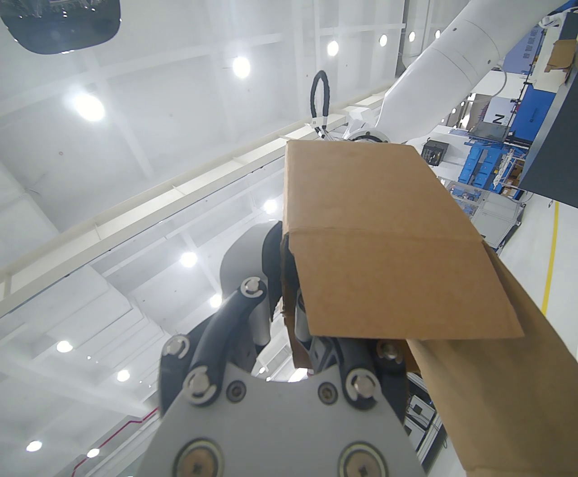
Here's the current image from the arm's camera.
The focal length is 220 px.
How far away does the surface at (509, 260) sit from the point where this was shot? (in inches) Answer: That's 134.0 in.
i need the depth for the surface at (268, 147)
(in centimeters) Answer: It's 498.8 cm away.
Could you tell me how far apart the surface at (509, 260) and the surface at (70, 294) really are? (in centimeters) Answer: About 764.4 cm, straight-line.
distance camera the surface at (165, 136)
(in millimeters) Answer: That's 4011 mm.
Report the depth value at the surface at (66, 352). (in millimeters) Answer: About 3949 mm.
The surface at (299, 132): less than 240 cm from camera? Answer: no
